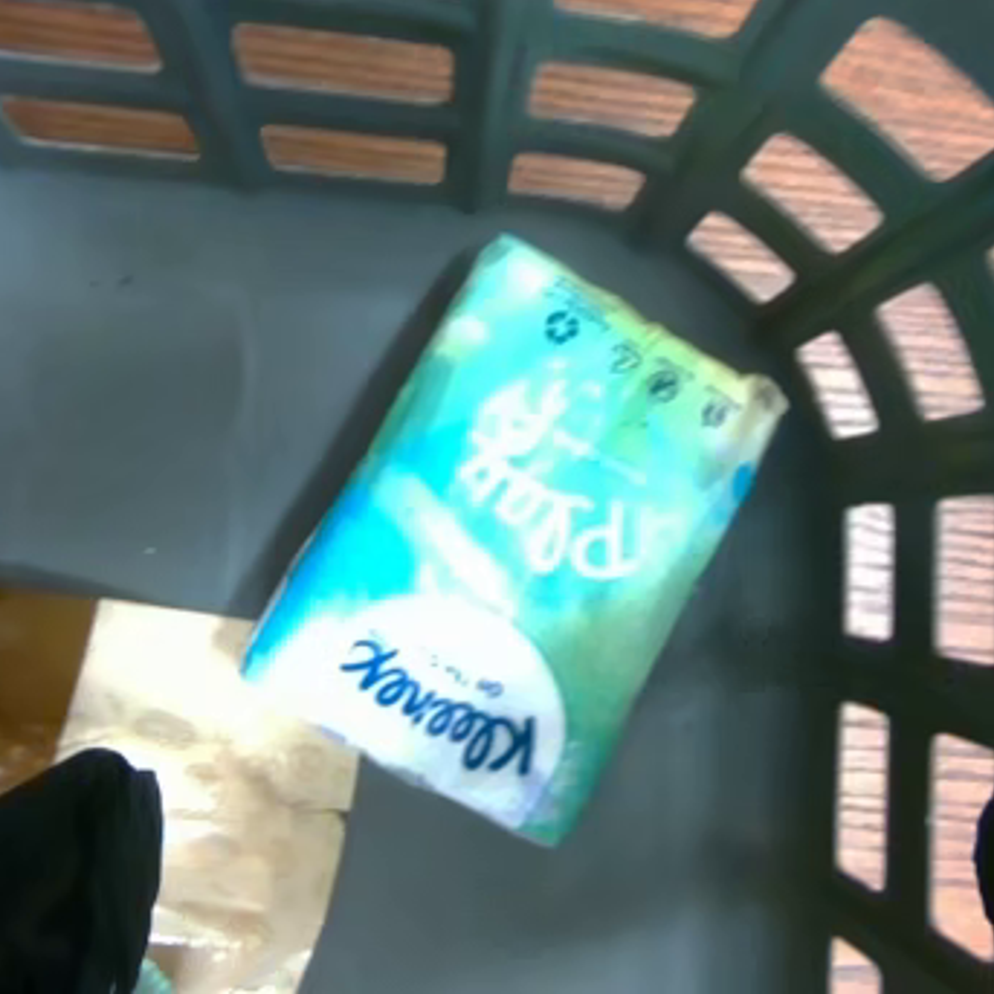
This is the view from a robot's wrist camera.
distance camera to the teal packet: 13.2 cm
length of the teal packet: 7.3 cm
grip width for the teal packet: 5.0 cm
